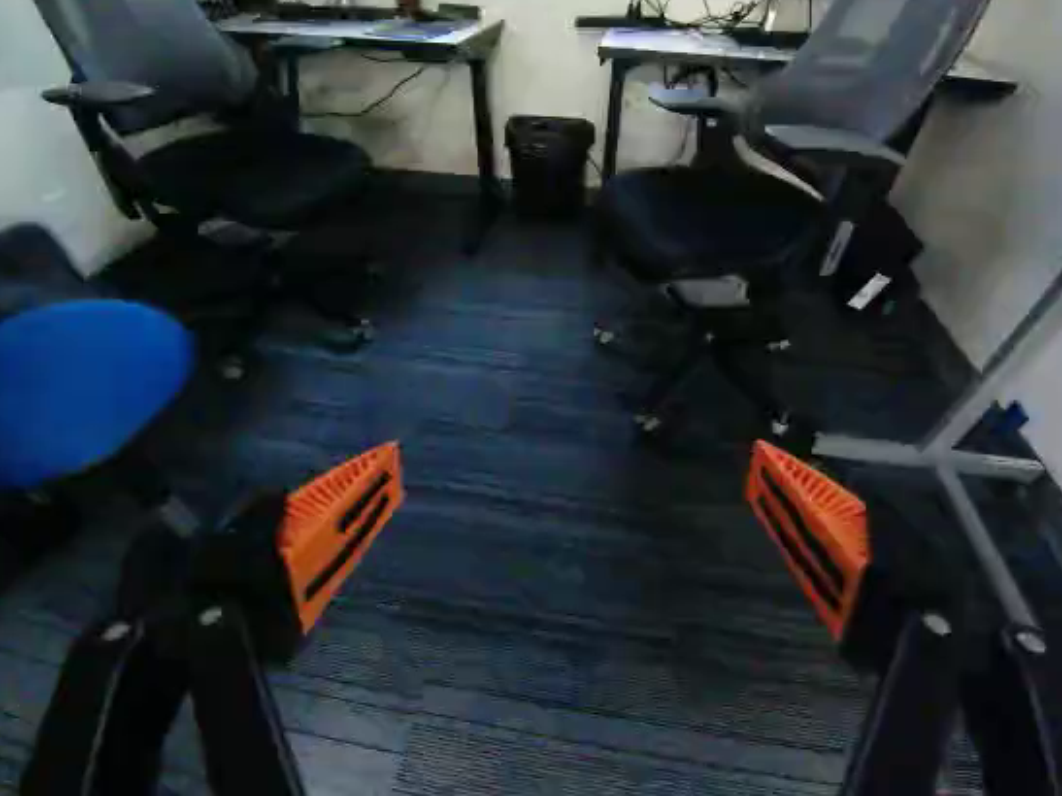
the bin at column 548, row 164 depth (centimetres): 195.1
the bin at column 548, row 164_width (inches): 12.5
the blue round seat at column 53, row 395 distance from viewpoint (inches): 21.9
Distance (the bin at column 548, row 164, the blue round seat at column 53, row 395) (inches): 67.6
